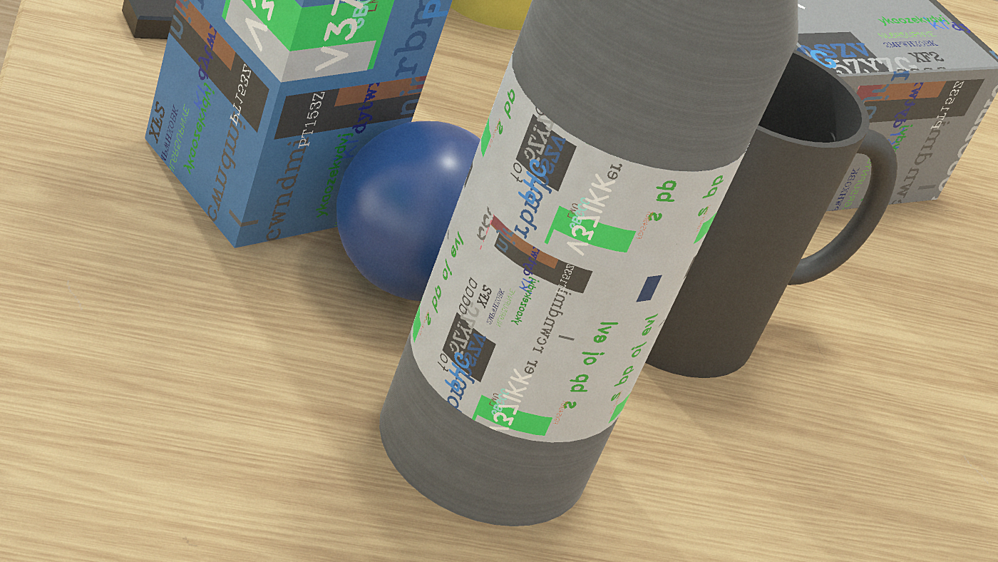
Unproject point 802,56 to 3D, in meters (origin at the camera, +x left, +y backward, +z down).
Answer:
(-0.115, -0.679, -0.085)

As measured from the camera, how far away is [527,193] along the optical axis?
0.525 m

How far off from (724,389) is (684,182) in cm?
19.4

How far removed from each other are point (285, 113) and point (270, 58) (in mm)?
21

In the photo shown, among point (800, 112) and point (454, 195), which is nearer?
point (454, 195)

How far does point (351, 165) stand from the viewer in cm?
65.2

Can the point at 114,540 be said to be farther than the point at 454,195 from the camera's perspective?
No

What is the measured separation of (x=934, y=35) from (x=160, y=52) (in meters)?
0.346

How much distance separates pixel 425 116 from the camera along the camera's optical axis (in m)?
0.777

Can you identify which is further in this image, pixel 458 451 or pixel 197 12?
pixel 197 12

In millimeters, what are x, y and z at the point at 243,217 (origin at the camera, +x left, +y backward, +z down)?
(94, -657, -23)

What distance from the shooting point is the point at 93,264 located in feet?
2.082

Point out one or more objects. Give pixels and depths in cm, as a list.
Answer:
- ball (403,202): 63.1 cm

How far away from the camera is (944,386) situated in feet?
2.426

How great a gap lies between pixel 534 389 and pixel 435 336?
38 mm

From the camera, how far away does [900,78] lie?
0.777m

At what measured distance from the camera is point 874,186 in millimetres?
699

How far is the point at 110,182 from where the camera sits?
67.4 cm
